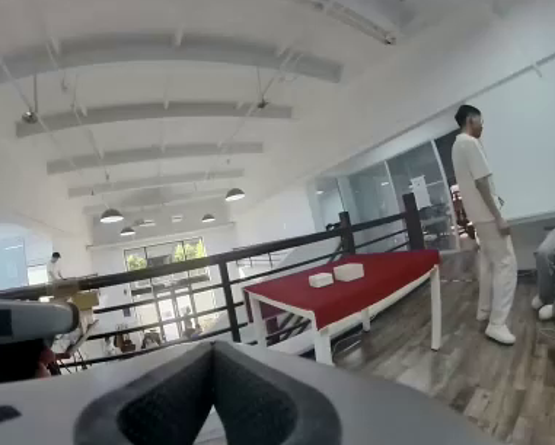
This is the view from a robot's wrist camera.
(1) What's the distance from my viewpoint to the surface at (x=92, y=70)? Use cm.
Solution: It's roughly 186.7 cm from the lens.
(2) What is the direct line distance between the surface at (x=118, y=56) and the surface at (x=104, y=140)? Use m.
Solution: About 2.540 m.
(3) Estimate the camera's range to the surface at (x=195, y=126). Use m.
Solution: Maybe 4.469 m.
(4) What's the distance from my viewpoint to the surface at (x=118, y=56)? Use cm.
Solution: Roughly 186.5 cm from the viewpoint.
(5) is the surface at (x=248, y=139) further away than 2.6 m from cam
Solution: yes
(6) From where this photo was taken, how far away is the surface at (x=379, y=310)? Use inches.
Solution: Maybe 98.8 in.
